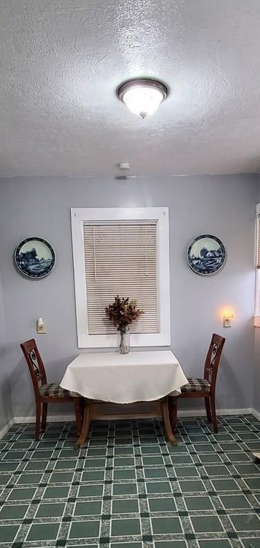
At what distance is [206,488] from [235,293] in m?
2.21

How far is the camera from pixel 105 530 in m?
1.83

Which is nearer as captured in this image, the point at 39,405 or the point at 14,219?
the point at 39,405

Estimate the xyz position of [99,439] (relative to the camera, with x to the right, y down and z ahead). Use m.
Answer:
(-0.30, 1.62, 3.27)

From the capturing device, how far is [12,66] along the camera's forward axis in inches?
89.3

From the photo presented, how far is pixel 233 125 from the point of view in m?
2.97

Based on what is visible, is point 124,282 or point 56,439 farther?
point 124,282

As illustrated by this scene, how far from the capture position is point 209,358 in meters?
3.65

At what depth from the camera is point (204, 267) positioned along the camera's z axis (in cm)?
396

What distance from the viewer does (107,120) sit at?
114 inches

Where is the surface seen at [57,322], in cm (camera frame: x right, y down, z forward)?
(-78, 57, 394)

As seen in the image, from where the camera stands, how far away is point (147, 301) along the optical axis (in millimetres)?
3969

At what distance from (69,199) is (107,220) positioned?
0.44 meters

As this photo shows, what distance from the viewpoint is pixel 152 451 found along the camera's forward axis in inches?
115

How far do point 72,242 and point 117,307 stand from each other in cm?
83

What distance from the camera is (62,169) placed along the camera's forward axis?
12.8ft

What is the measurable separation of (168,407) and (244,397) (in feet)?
3.68

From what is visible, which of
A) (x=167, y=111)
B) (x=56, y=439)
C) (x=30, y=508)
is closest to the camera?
(x=30, y=508)

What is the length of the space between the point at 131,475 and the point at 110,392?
0.79m

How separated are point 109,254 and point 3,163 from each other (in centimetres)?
126

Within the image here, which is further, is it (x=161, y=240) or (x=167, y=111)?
(x=161, y=240)

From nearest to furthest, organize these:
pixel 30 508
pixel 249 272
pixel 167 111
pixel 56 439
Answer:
pixel 30 508 < pixel 167 111 < pixel 56 439 < pixel 249 272

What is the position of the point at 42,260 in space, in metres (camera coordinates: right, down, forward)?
(-0.90, -0.08, 3.98)
